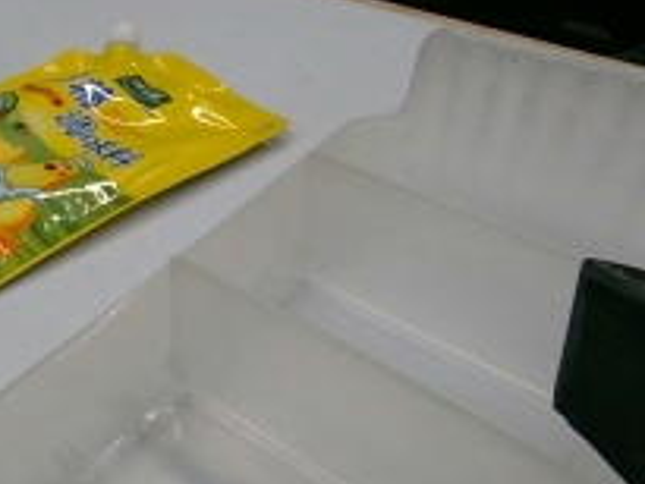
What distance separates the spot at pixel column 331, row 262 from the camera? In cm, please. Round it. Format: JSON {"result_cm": 28}
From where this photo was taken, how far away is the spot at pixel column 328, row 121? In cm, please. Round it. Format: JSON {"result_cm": 39}
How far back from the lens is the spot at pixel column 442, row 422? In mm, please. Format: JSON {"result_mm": 171}
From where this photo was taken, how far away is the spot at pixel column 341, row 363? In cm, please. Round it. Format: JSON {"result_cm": 18}
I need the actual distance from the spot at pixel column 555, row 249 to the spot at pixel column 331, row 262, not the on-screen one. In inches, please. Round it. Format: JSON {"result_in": 3}
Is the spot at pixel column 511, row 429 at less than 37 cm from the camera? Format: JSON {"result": true}
